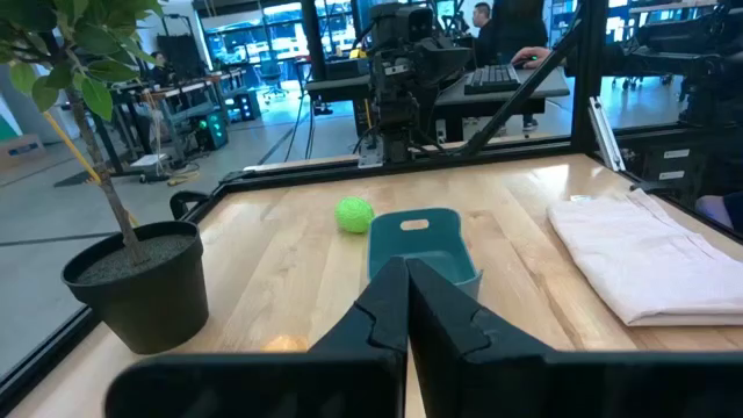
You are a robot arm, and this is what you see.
Current distance from fingertips to the stem at (137, 257)? Tell me briefly.
Distance is 35 centimeters.

